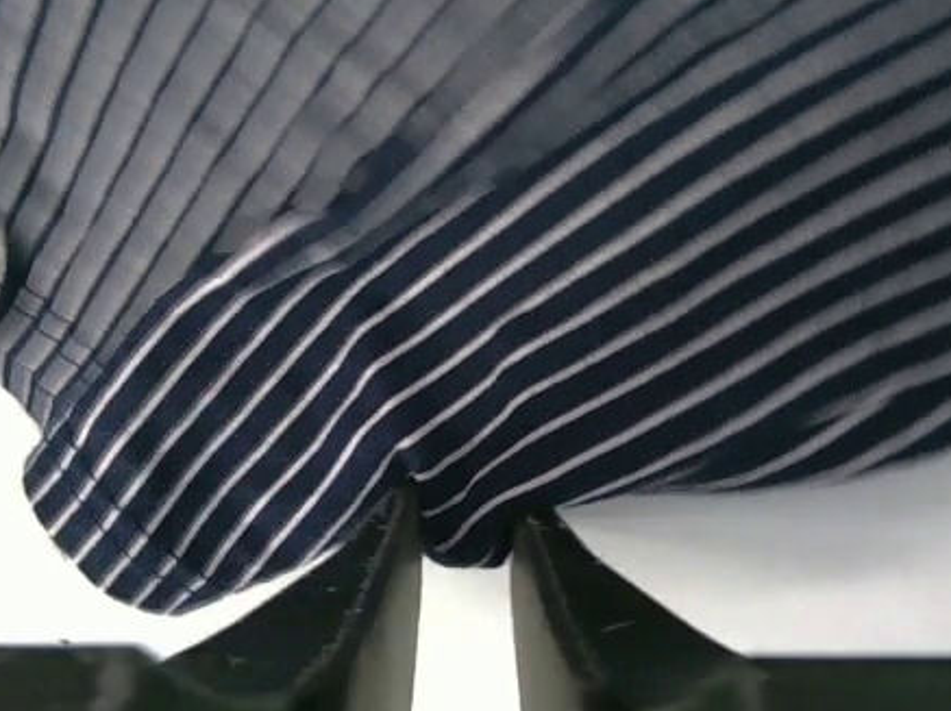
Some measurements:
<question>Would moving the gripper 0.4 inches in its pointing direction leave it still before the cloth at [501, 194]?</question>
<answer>Yes.</answer>
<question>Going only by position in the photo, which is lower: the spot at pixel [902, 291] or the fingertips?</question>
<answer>The fingertips.</answer>
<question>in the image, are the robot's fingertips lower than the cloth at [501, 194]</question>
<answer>Yes.</answer>
